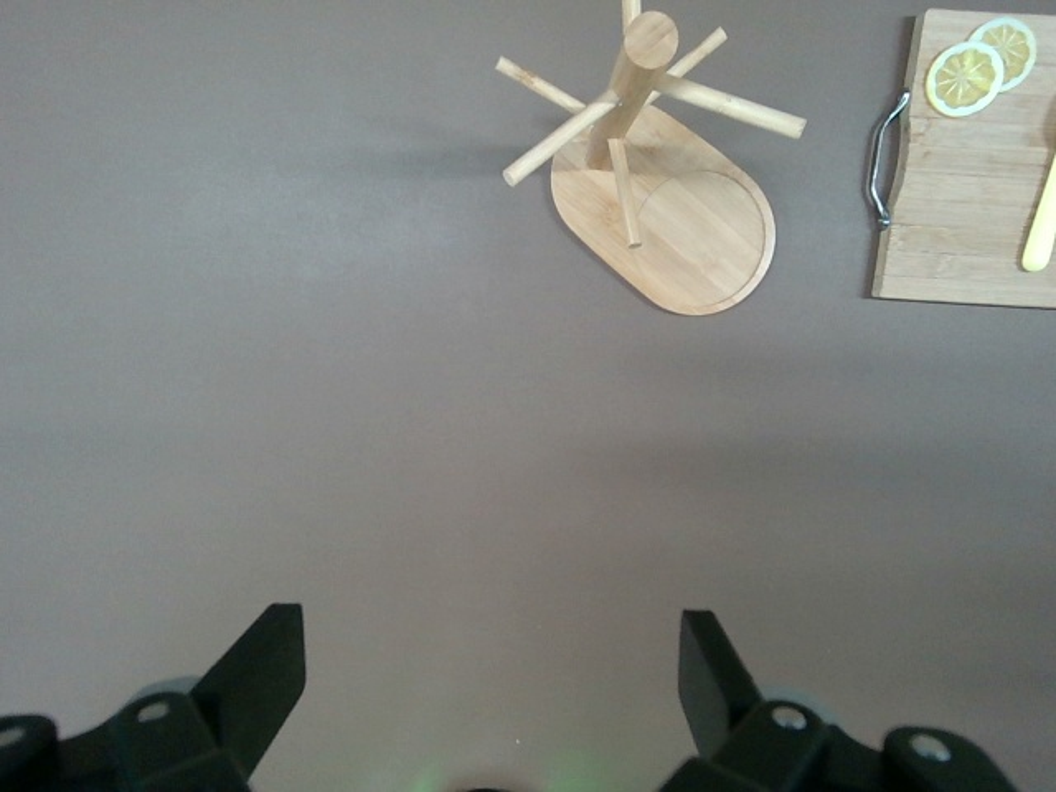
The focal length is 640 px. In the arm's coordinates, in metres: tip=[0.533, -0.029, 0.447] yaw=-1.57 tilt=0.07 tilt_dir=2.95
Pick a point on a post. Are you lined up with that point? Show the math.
Post: pixel (650, 37)
Where the gripper would land: (528, 394)
Error right in the picture ≈ 0.065 m
Error up in the picture ≈ 0.204 m
Picture right, in the arm's axes = (cos(yaw), sin(yaw)) = (cos(-1.57), sin(-1.57)) = (0.001, -1.000)
Picture up, in the arm's axes = (-sin(yaw), cos(yaw)) = (1.000, 0.001)
Move = error right * picture right + error up * picture up = 0.065 * (0.001, -1.000) + 0.204 * (1.000, 0.001) = (0.204, -0.065) m
New position = tip + move = (0.533, -0.029) + (0.204, -0.065) = (0.737, -0.094) m
Length of the move = sqrt(0.204^2 + (-0.065)^2) = 0.214 m
Lined up (within 0.02 m)? 0.214 >= 0.02, so no
